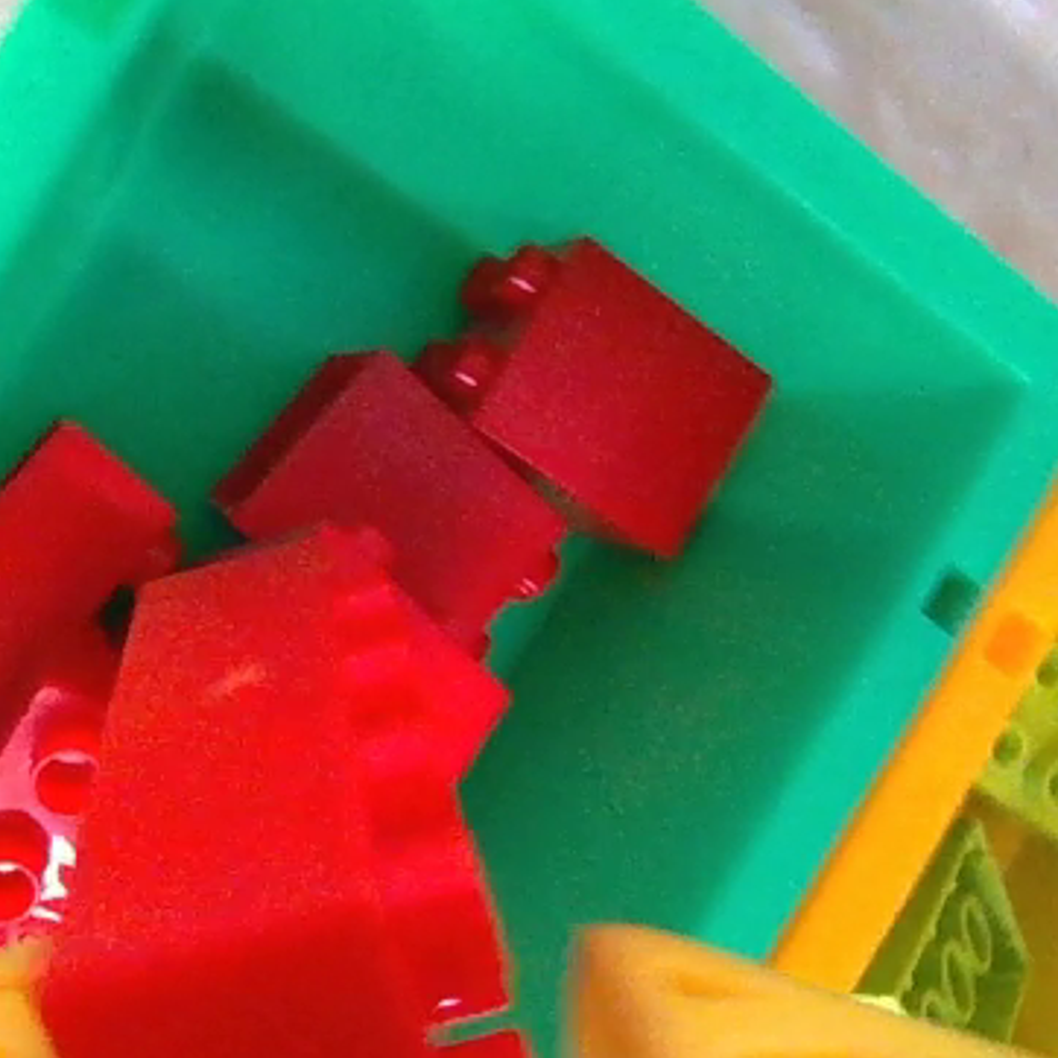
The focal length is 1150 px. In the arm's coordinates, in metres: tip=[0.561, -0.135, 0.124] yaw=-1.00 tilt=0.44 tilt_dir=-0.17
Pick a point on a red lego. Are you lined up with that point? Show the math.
Red lego: at (279, 872)
Going straight down, the gripper lands at: (370, 978)
Error right in the picture ~ -0.013 m
Error up in the picture ~ 0.020 m
Picture right, in the arm's axes = (cos(yaw), sin(yaw)) = (cos(-1.00), sin(-1.00)) = (0.540, -0.841)
Picture up, in the arm's axes = (-sin(yaw), cos(yaw)) = (0.841, 0.540)
Move = error right * picture right + error up * picture up = -0.013 * (0.540, -0.841) + 0.020 * (0.841, 0.540) = (0.010, 0.022) m
Goal = tip + move = (0.561, -0.135) + (0.010, 0.022) = (0.571, -0.113) m
Distance to move = sqrt(0.010**2 + 0.022**2) = 0.024 m
Lined up (within 0.02 m)? 0.024 >= 0.02, so no
